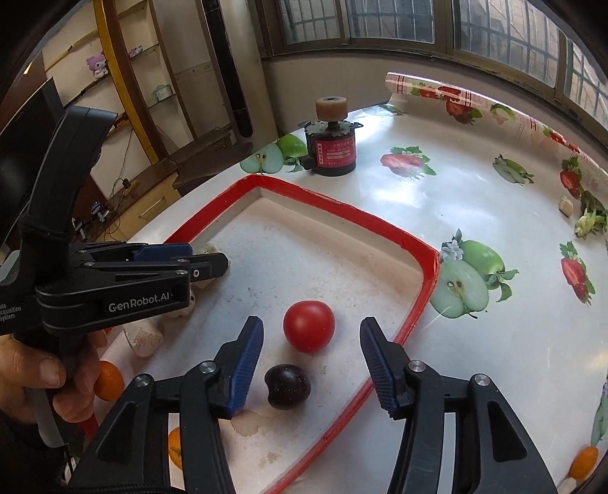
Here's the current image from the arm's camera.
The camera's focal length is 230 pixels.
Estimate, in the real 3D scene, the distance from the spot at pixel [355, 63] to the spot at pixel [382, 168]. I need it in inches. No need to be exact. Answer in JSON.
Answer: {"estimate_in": 51}
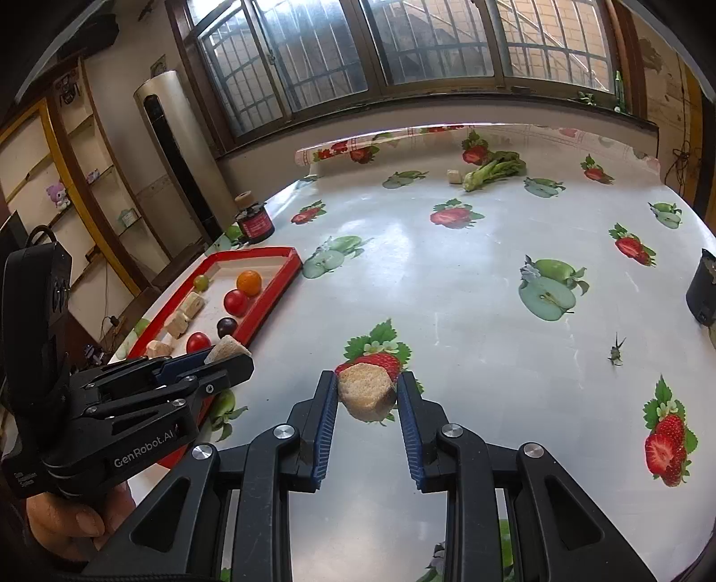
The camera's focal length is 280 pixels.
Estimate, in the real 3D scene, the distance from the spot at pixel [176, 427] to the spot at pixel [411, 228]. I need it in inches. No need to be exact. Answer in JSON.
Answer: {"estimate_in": 14}
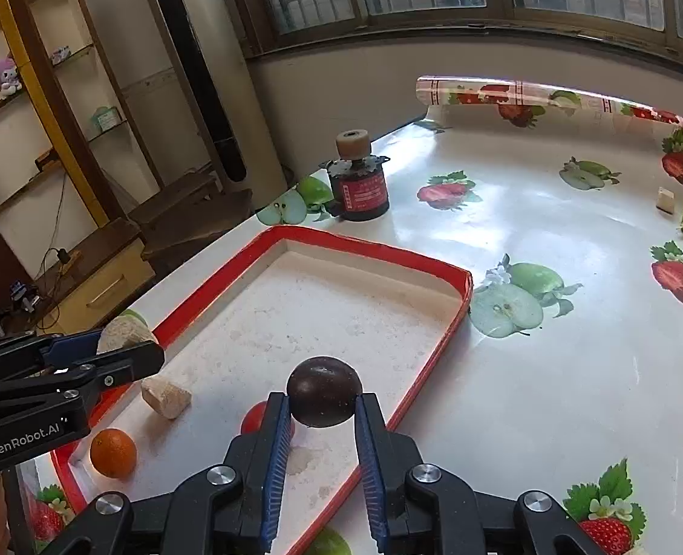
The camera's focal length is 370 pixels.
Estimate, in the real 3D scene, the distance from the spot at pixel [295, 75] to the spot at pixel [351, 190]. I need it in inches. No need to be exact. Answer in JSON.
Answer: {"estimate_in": 67}
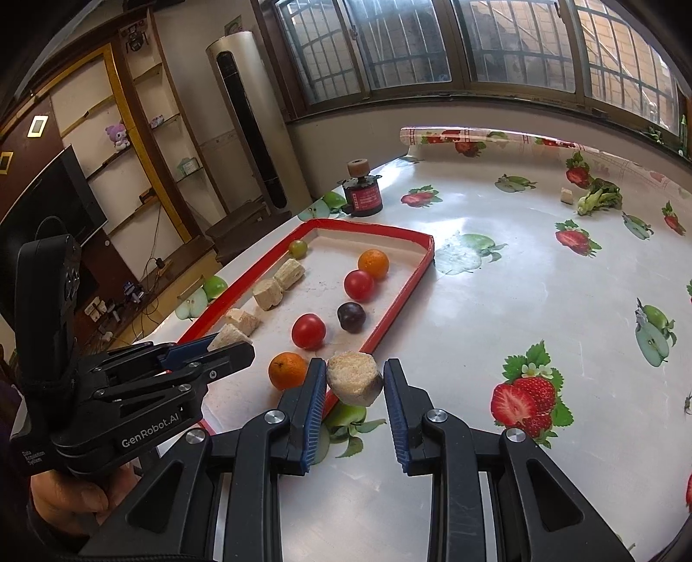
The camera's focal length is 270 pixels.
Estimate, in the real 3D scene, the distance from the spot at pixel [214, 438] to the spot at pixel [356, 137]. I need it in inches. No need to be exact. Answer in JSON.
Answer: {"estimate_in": 73}
